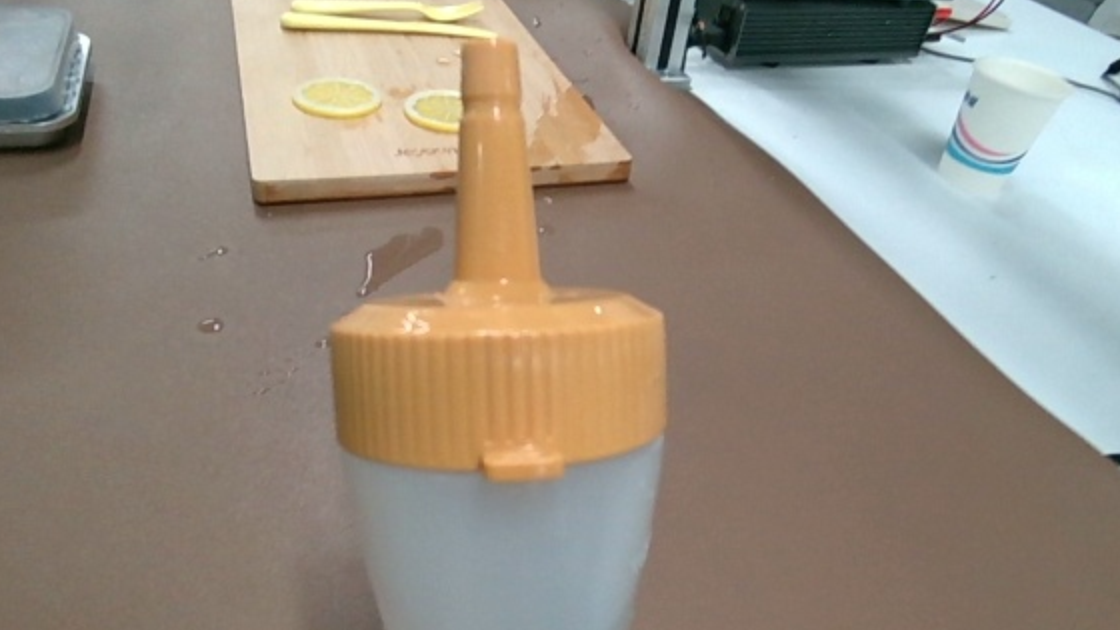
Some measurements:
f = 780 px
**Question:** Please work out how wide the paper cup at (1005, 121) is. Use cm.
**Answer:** approx. 5.9 centimeters

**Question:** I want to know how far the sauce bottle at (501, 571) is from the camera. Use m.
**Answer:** approx. 0.119 meters

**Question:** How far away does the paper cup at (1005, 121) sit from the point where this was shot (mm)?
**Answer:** approx. 571 millimeters

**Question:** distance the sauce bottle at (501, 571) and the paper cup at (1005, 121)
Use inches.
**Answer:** approx. 23.9 inches

